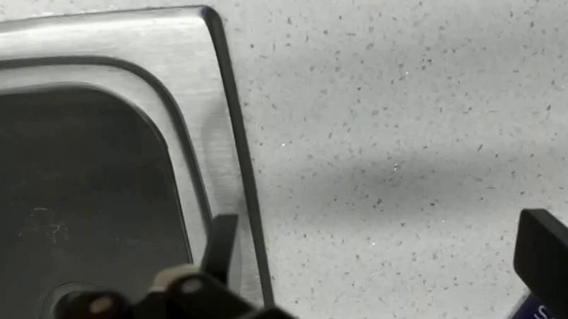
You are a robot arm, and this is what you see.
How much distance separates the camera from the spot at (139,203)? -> 47.3 centimeters
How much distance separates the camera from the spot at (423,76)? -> 27.7 centimeters
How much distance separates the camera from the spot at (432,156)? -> 29.5 centimeters
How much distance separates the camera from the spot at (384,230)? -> 31.6 centimeters
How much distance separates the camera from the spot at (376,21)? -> 26.8 centimeters
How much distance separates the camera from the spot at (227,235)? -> 14.2 centimeters
